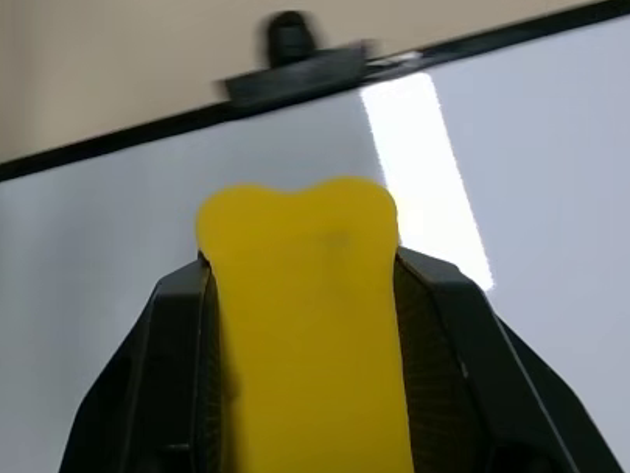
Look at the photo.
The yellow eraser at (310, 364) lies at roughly 9.0 centimeters from the camera.
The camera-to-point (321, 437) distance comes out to 8.6 centimeters.
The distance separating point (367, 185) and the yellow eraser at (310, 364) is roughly 3.0 centimeters.
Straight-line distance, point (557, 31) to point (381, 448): 8.2 centimeters.
